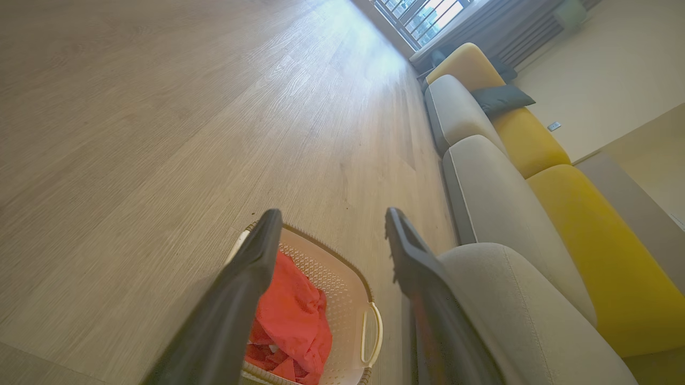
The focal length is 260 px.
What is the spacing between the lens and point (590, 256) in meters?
1.286

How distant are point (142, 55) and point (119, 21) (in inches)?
4.92

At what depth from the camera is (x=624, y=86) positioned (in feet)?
6.874

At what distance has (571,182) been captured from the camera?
1642 millimetres

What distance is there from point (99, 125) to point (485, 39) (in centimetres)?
406.3

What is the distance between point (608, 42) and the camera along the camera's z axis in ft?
8.132

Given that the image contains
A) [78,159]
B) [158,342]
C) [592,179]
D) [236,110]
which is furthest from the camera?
[592,179]

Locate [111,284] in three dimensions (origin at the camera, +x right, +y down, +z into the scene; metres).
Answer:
(-0.362, 0.160, 0.402)

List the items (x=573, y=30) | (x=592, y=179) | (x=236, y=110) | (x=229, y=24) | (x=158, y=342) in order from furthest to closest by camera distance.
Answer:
(x=573, y=30) → (x=592, y=179) → (x=229, y=24) → (x=236, y=110) → (x=158, y=342)

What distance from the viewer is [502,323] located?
560 mm

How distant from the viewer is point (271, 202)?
2.280ft

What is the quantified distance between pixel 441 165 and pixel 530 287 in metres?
1.404

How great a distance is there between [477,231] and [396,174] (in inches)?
18.83

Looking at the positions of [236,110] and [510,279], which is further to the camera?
[236,110]

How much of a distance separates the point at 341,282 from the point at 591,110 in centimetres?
289.3

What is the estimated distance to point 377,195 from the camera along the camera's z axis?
1077 millimetres

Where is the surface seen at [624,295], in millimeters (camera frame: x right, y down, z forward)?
(1289, 506, 1098)

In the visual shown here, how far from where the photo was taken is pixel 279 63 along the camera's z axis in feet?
3.682

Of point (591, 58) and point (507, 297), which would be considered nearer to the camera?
point (507, 297)

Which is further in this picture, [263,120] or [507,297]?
[263,120]

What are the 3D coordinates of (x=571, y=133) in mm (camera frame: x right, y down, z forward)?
(2034, -438, 2215)

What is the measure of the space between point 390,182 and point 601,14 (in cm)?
368.2

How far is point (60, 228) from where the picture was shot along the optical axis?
39.6cm
